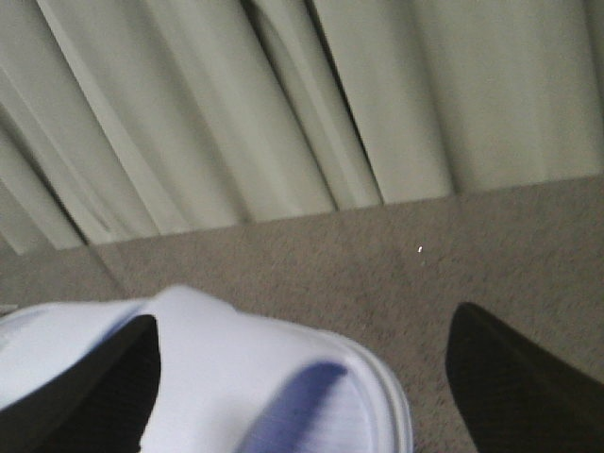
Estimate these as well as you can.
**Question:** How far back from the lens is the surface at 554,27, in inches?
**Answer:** Approximately 17.8 inches

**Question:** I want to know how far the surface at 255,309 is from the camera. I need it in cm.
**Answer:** Approximately 55.1 centimeters

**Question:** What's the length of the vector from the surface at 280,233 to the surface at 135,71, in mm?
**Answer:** Approximately 316 millimeters

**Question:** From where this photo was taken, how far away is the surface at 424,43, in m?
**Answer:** Approximately 0.531 meters

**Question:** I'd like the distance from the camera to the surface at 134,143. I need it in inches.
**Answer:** Approximately 29.1 inches

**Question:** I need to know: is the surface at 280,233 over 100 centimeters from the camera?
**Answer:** No

